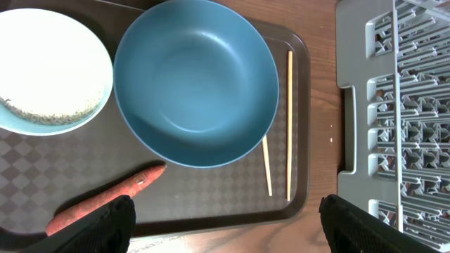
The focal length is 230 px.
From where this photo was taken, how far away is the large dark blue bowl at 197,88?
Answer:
About 31.3cm.
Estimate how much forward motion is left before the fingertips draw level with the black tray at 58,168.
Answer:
About 13.4cm.
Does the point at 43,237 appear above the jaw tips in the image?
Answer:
No.
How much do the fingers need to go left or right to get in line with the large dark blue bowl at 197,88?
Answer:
3.9cm left.
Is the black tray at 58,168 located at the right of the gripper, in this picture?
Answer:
No.
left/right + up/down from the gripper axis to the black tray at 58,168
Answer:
18.6cm left / 7.9cm down.
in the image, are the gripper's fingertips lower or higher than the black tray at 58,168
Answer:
Lower.
